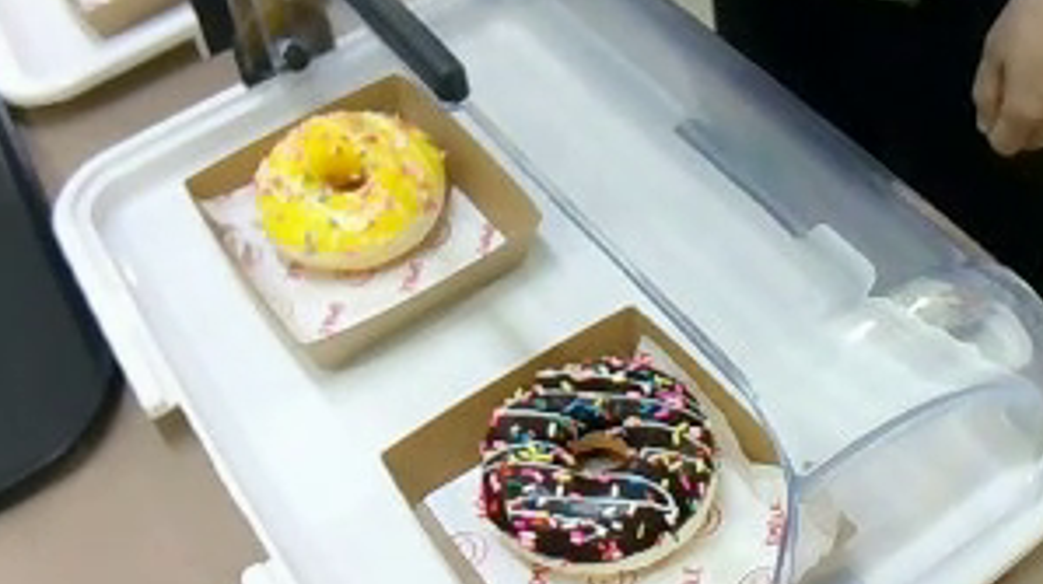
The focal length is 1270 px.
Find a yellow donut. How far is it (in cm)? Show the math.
Position in the image: (351, 187)
Edge pixels: (257, 192), (446, 192)
Size in the image = 446 - 257 = 189 px
Actual size ≈ 9.3 cm
Distance from the camera = focal length × actual size / size in the image = 1270 × 9.3 / 189 = 62.5 cm
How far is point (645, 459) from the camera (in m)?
0.486
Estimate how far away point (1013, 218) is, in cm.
92.9
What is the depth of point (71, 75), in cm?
67.9
